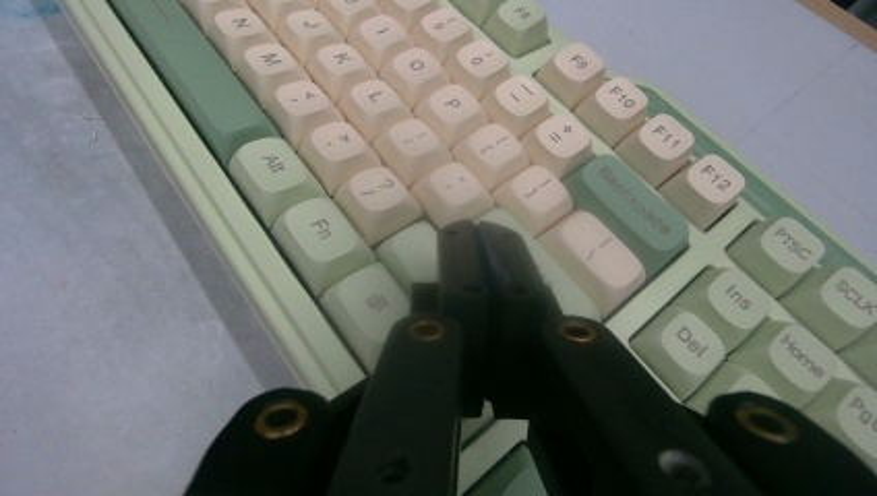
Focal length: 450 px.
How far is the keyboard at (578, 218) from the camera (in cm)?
13.2
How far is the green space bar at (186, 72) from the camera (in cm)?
13.0
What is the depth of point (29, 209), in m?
0.128
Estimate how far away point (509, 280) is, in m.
0.081
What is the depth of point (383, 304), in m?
0.103
